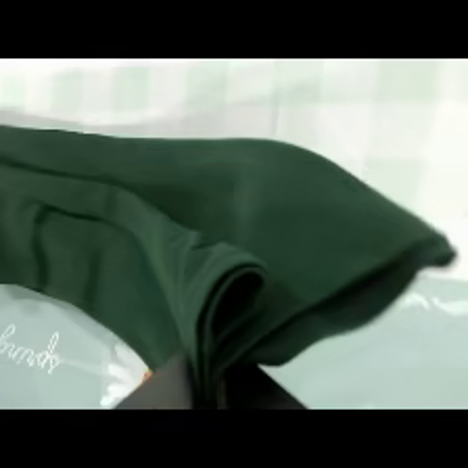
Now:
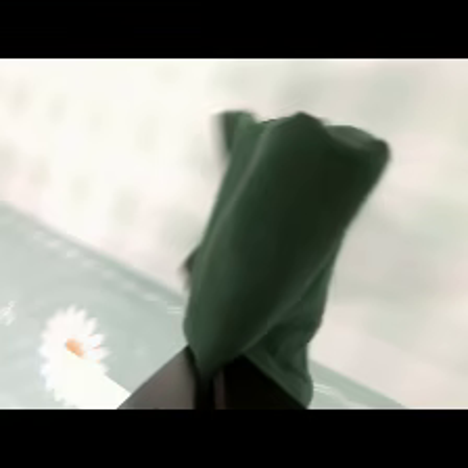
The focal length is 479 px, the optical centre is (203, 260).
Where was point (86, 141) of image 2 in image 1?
out of view
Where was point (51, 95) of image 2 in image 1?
out of view
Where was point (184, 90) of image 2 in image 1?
out of view
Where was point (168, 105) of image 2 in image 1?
out of view
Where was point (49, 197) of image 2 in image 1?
out of view
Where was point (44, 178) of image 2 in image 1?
out of view
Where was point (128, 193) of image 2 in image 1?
out of view
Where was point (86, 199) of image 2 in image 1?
out of view
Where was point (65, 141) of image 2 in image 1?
out of view
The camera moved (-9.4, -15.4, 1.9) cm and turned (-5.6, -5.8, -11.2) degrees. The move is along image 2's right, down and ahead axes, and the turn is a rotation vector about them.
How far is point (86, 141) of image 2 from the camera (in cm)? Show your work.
Same point in image 1: out of view, so can't triangulate
Estimated depth ~ 59.9 cm
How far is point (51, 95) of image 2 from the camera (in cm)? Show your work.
Same point in image 1: out of view, so can't triangulate
Estimated depth ~ 63.4 cm
